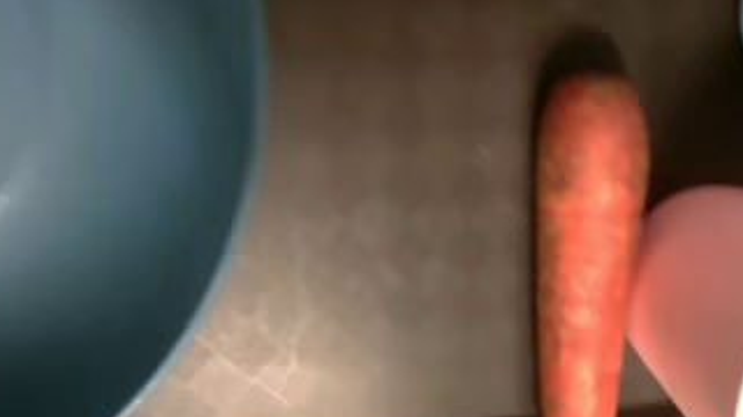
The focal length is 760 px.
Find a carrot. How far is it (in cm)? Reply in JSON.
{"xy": [589, 140], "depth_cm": 18.6}
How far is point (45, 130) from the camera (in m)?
0.178
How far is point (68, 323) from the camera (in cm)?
17.2
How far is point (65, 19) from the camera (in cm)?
17.1
